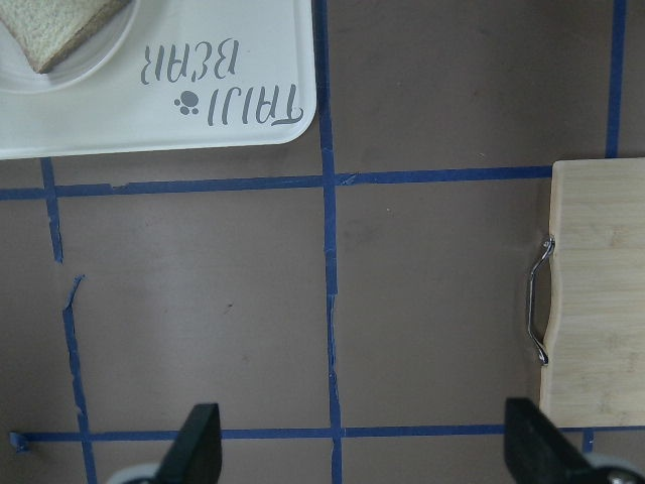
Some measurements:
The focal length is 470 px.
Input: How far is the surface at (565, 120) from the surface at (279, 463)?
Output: About 40.7 centimeters.
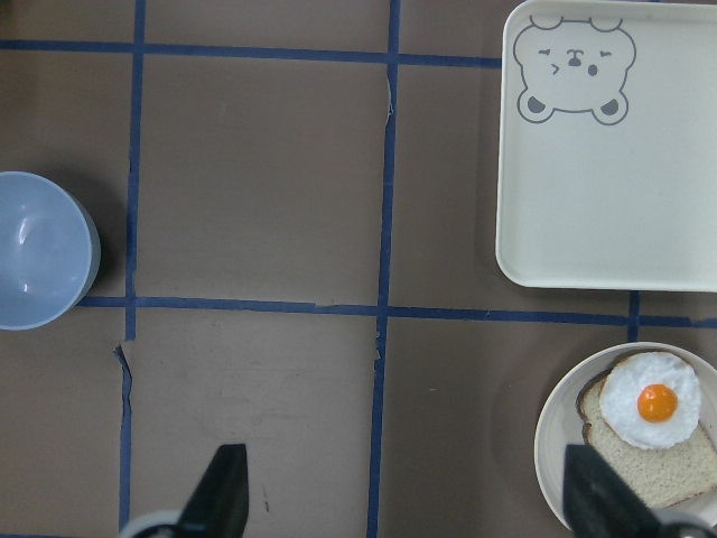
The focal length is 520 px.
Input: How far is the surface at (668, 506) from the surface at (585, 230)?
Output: About 27.0 centimeters.
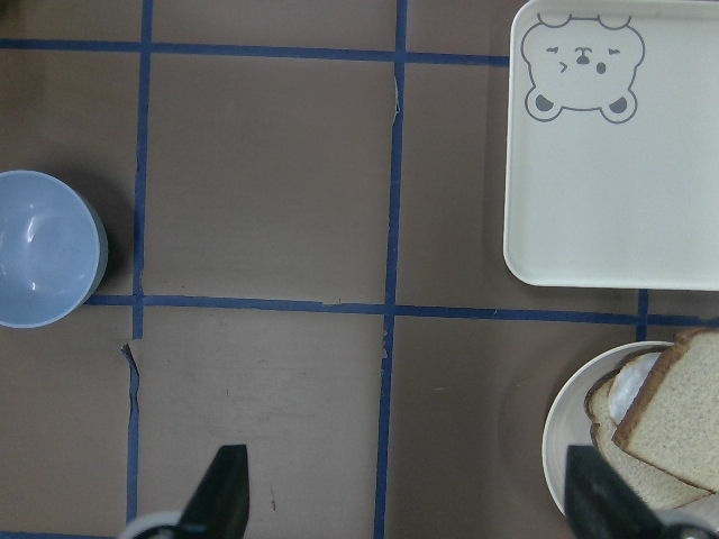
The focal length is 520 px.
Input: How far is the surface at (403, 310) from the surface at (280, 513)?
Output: About 23.0 centimeters.
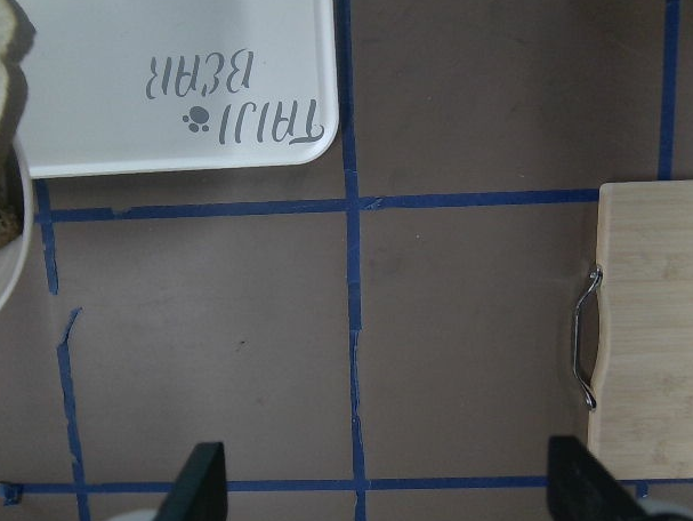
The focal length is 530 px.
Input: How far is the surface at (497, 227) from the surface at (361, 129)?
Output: About 13.0 centimeters.
